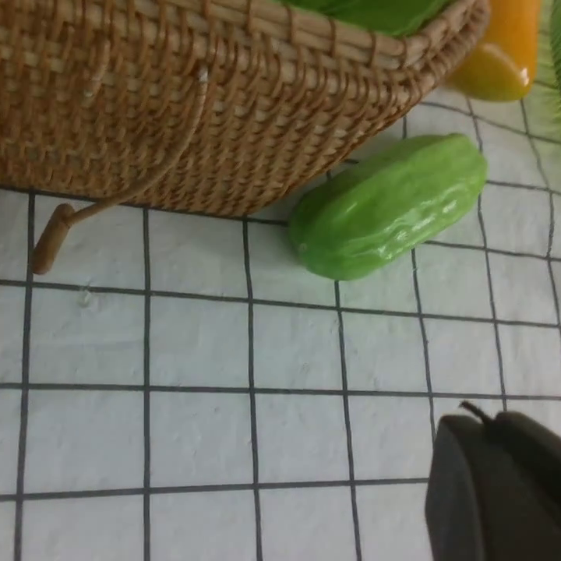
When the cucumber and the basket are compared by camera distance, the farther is the cucumber.
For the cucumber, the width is 4.6 centimetres.
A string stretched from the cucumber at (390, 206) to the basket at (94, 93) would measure 15.8 centimetres.
